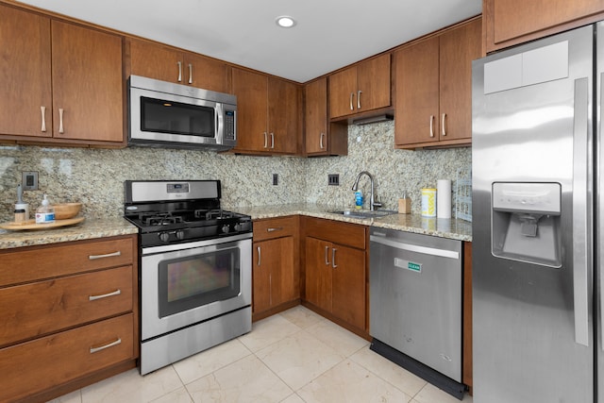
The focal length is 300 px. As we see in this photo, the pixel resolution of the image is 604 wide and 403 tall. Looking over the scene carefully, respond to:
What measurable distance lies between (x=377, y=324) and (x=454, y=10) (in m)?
2.07

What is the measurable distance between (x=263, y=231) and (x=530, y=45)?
2011mm

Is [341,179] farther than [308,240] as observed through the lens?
Yes

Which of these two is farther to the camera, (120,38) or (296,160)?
(296,160)

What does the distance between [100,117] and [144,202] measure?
0.70 meters

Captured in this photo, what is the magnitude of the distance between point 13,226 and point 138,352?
102 cm

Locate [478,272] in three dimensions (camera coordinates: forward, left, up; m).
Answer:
(1.45, -0.86, -0.34)

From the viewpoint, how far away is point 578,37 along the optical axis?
1.16 meters

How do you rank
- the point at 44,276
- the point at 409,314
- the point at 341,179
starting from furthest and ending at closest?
1. the point at 341,179
2. the point at 409,314
3. the point at 44,276

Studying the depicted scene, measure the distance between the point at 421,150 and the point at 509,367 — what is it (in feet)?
5.28

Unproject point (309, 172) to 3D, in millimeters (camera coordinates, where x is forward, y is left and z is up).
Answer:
(3555, -84, 348)

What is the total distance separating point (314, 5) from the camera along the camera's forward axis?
1.76 meters

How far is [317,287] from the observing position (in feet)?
8.59

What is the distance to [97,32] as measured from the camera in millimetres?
1974

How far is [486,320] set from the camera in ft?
4.72

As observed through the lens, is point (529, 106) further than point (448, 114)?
No

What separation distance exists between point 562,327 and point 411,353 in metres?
0.90

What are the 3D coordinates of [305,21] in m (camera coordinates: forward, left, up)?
(1.93, -0.02, 1.17)

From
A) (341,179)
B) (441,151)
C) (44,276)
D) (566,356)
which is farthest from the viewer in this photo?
(341,179)

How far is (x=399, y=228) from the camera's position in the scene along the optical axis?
1910 millimetres

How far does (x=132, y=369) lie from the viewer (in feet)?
6.38

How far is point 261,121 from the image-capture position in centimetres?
283

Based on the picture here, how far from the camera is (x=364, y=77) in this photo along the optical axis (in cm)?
253
